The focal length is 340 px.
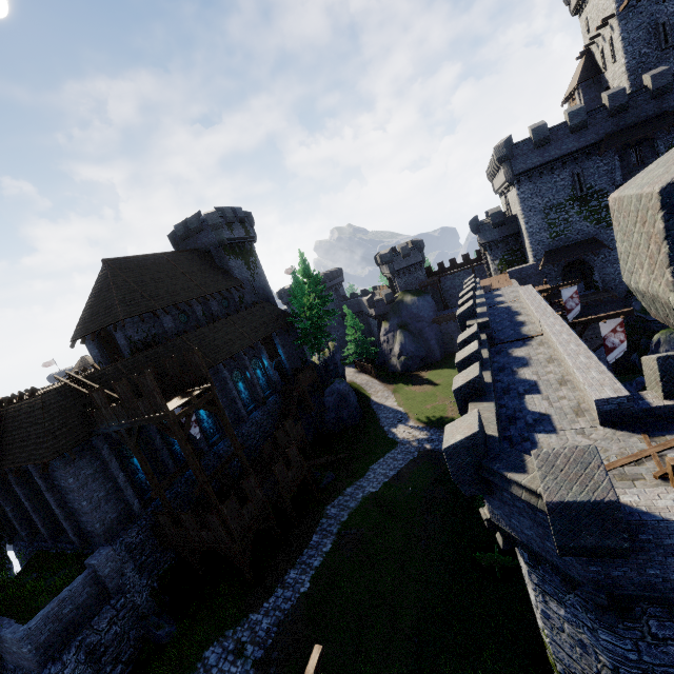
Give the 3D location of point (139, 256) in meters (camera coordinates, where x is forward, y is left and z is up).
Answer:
(31.80, 18.63, 7.60)

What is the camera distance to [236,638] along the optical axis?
637 inches

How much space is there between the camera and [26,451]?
18.6 metres

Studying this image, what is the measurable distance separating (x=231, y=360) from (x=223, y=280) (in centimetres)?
1076

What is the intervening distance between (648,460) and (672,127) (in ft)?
119

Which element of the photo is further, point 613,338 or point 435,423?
point 435,423

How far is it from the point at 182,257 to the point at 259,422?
19.4 m

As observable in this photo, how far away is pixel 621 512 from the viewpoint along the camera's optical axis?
22.9ft

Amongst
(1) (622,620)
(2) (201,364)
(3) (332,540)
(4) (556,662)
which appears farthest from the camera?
(3) (332,540)

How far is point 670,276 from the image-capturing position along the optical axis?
11.3 ft

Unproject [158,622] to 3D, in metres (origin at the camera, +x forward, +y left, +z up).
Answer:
(17.92, 9.49, -15.21)

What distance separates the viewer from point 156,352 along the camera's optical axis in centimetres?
2588

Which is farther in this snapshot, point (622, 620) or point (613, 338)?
point (613, 338)

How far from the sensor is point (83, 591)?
1691 cm

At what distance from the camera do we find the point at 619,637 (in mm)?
9047

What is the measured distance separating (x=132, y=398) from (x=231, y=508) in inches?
308

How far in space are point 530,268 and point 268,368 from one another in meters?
30.2

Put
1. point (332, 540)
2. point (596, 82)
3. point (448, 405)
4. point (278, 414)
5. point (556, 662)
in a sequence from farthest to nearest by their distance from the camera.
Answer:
point (596, 82) → point (448, 405) → point (278, 414) → point (332, 540) → point (556, 662)

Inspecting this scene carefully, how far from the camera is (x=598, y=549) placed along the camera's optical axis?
7449mm

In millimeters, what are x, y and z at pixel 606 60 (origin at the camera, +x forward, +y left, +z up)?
(36625, -29243, 30044)

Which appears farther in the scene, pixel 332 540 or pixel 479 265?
pixel 479 265

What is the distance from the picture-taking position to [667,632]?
849 centimetres

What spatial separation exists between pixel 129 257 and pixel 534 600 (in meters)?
36.2
